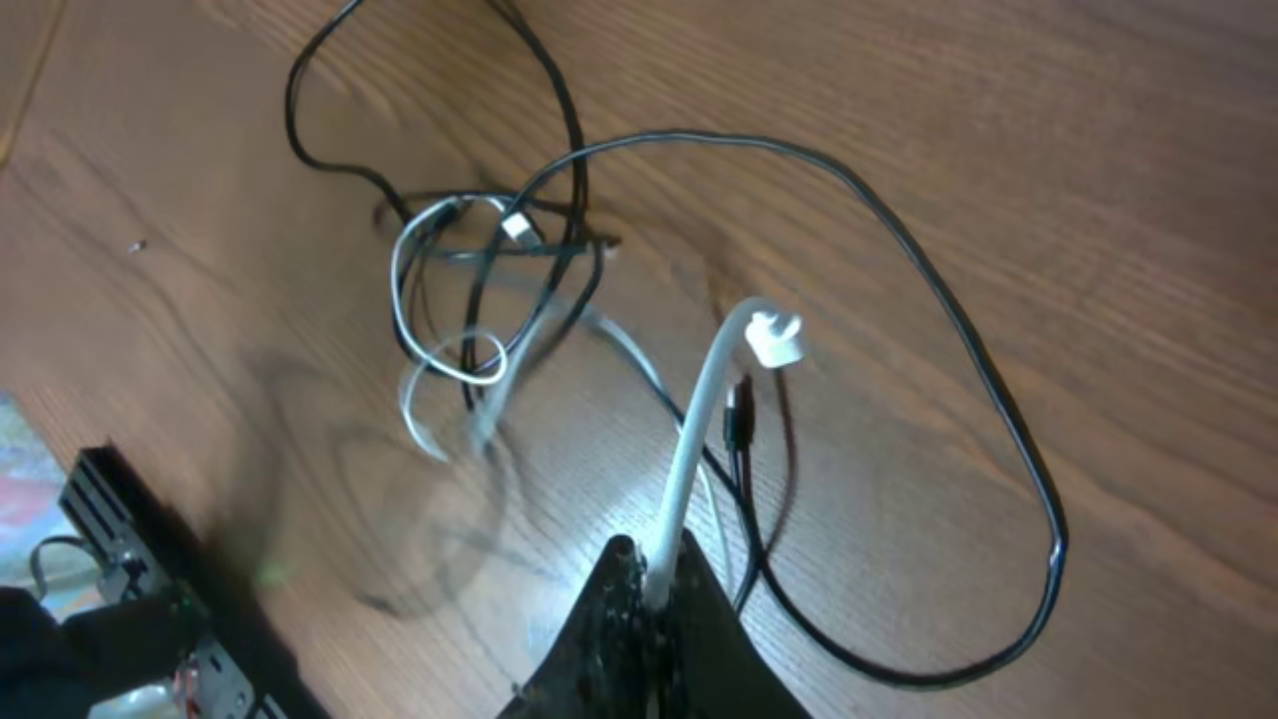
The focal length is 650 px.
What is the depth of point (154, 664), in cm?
45.0
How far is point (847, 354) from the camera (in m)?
0.32
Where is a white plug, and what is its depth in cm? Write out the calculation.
Location: (773, 330)
Edge pixels: (747, 340), (801, 340)
Apparent span = 801 - 747 = 54 px
Physical span ~ 2.7 cm
Distance = focal length * physical span / apparent span = 650 * 2.7 / 54 = 32.5 cm
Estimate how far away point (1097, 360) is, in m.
0.28
